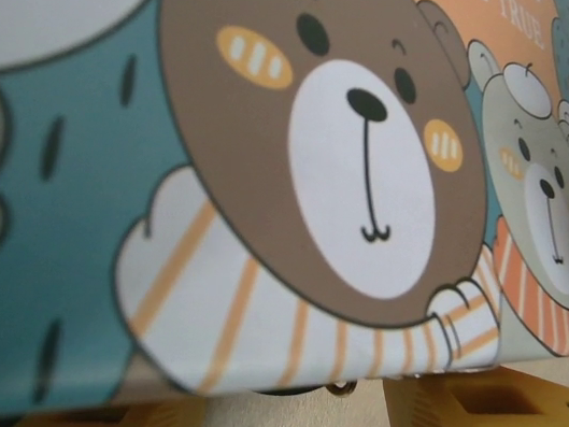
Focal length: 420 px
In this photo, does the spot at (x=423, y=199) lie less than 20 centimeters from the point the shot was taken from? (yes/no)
yes
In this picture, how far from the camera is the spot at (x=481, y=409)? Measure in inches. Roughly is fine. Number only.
3
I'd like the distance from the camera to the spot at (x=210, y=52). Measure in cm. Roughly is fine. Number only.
5
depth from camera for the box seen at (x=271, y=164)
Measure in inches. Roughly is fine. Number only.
2
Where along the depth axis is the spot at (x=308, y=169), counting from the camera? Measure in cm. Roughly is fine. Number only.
5
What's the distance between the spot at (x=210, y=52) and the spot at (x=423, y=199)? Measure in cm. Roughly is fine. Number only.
4
